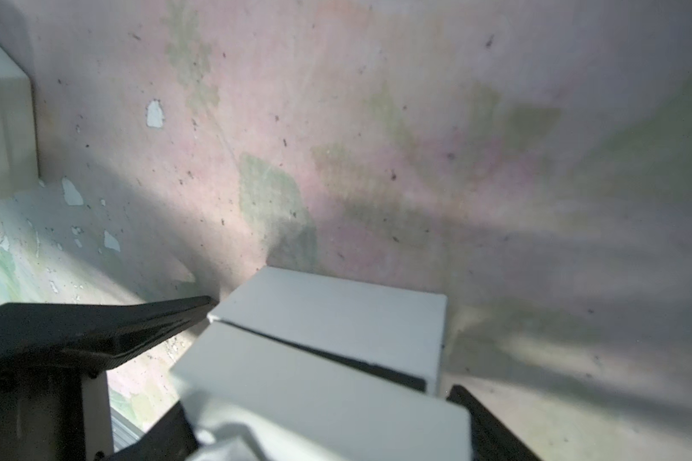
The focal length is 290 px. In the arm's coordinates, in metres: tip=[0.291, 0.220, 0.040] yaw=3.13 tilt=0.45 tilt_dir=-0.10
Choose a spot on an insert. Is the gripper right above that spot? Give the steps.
Insert: pixel (325, 405)
Going straight down, the gripper lands at: (350, 339)
Gap right in the picture: about 0.010 m, after correcting for the viewing angle (in raw pixels, the point is left of the landing spot)
Gap up in the picture: about 0.027 m, after correcting for the viewing angle (in raw pixels, the point is below the landing spot)
Picture right, in the arm's axes = (cos(yaw), sin(yaw)) = (cos(3.13), sin(3.13)) = (-1.000, 0.012)
Picture up, in the arm's axes = (-sin(yaw), cos(yaw)) = (-0.012, -1.000)
Move = gap right * picture right + gap up * picture up = 0.010 * (-1.000, 0.012) + 0.027 * (-0.012, -1.000) = (-0.010, -0.027) m
Target = tip + move = (0.291, 0.220) + (-0.010, -0.027) = (0.281, 0.193) m
Distance to move = sqrt((-0.010)^2 + (-0.027)^2) = 0.029 m
Lined up (within 0.02 m)? 0.029 >= 0.02, so no
